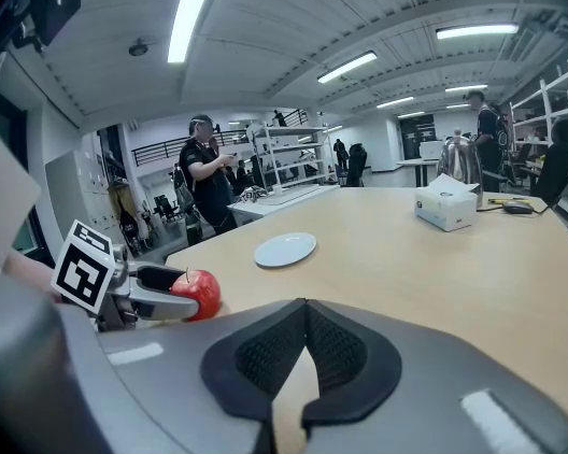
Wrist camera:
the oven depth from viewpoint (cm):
Not visible.
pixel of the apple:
(197, 294)
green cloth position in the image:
Not in this picture.
